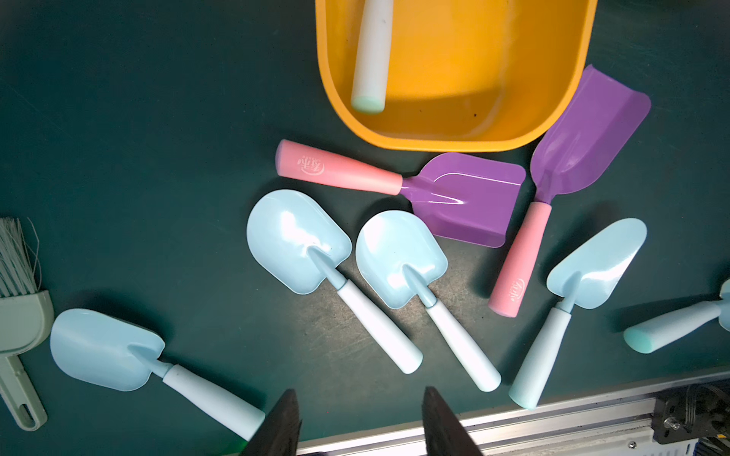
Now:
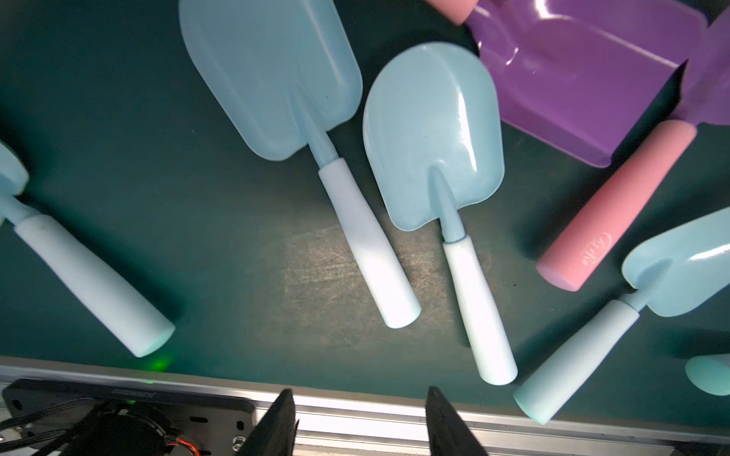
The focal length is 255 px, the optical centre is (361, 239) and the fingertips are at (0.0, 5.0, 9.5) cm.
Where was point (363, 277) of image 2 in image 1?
[380, 342]
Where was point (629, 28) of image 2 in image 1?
[487, 173]
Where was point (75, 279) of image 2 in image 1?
[201, 401]
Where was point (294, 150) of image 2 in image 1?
[318, 284]
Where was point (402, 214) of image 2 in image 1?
[393, 299]
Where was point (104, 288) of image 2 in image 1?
[219, 401]
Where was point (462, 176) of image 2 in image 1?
[423, 267]
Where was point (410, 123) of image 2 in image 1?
[383, 250]
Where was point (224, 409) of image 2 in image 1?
out of view
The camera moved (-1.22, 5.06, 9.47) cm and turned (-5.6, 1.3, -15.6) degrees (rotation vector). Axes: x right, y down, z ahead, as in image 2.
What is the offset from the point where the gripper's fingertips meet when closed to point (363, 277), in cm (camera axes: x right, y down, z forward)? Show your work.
In image 1: (380, 342)
Lens distortion: small, but non-square pixels can throw off triangulation
Depth by eye ≈ 18.5 cm
Right of the camera ≈ 0.1 cm
Down from the camera ≈ 2.6 cm
From the fingertips = (right, down, depth) - fingertips = (0.1, 2.6, 18.5) - (0.0, 5.0, 9.5) = (0.1, -2.4, 9.0) cm
Between the fingers? no
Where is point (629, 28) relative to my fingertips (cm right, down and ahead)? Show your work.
In image 1: (487, 173)
Lens distortion: small
With the camera's turn undone = (487, 173) rotated by (5.6, -1.3, 15.6) degrees = (499, 183)
Disparity in y = 183 - 28 = 155 px
Pixels from centre = 183 - 239 = -56 px
Depth = (focal length · move down - pixels from centre · move ahead) / disparity = (255 · 5.06 - (-56) · 9.47) / 155 = (1290.3 - (-530.32)) / 155 = 1820.62 / 155 = 11.7 cm
Right of the camera ≈ 12.3 cm
Down from the camera ≈ -9.1 cm
From the fingertips = (right, down, depth) - fingertips = (12.3, -9.1, 11.7) - (0.0, 5.0, 9.5) = (12.3, -14.1, 2.2) cm
Between the fingers? no
